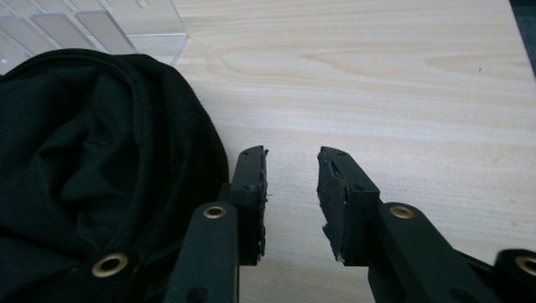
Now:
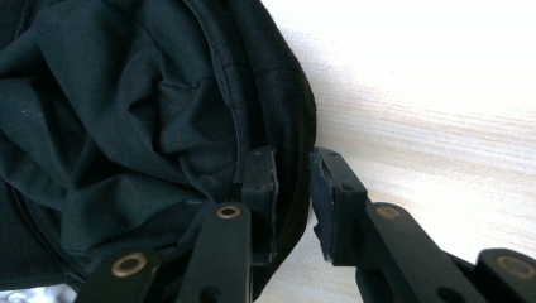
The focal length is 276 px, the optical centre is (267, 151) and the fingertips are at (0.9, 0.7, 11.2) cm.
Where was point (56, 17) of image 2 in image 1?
[8, 86]
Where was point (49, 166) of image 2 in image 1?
out of view
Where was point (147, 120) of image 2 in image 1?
[55, 166]
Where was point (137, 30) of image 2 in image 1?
[82, 109]
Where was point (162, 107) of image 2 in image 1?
[79, 163]
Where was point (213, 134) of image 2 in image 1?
[122, 184]
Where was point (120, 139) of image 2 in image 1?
[20, 195]
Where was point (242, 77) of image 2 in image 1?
[155, 120]
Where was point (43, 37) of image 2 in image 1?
out of view
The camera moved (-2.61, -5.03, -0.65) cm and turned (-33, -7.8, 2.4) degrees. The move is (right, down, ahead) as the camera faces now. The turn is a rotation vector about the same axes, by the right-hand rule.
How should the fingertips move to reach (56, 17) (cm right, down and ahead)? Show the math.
Same point in image 1: (8, 86)
Lens distortion: small
Without the rotation = (8, 86) rotated by (33, 7.8, -2.4) degrees = (-8, -94)
Disparity in y = -94 - 17 = -111 px
Pixels from centre = -94 - 151 = -245 px
Depth = (focal length × move down - pixels from centre × move ahead) / disparity = (276 × (-5.03) - (-245) × (-0.65)) / (-111) = (-1388.28 - 159.25) / (-111) = -1547.53 / (-111) = 13.9 cm
Right of the camera = (x - centre x) × depth / focal length = (56 - 267) × 13.9 / 276 = -10.6 cm
Down from the camera = (y - centre y) × depth / focal length = (17 - 151) × 13.9 / 276 = -6.7 cm
From the fingertips = (right, down, depth) - fingertips = (-10.6, -6.7, 13.9) - (0.9, 0.7, 11.2) = (-11.5, -7.4, 2.7) cm
Between the fingers? no
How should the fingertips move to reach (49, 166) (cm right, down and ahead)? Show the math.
Same point in image 1: out of view, so can't triangulate
Depth ≈ 16.4 cm
Right of the camera = (x - centre x) × depth / focal length = (49 - 267) × 16.4 / 276 = -13.0 cm
Down from the camera = (y - centre y) × depth / focal length = (166 - 151) × 16.4 / 276 = 0.9 cm
From the fingertips = (right, down, depth) - fingertips = (-13.0, 0.9, 16.4) - (0.9, 0.7, 11.2) = (-13.9, 0.2, 5.2) cm
Between the fingers? no
